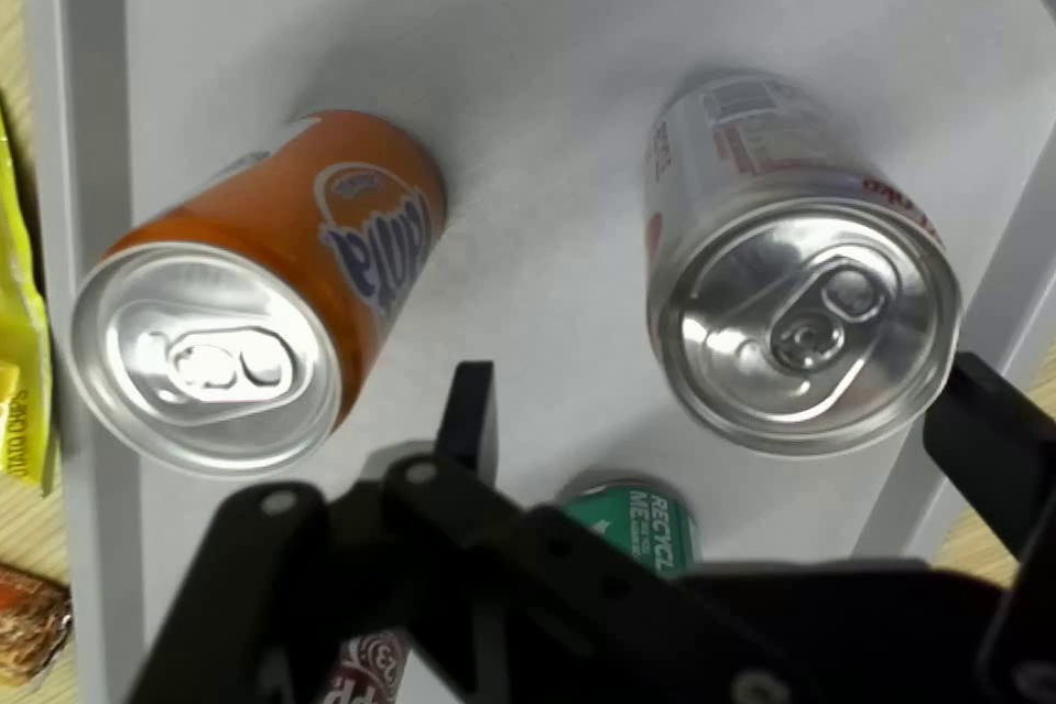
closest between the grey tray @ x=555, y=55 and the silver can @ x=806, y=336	silver can
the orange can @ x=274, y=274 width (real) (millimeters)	54
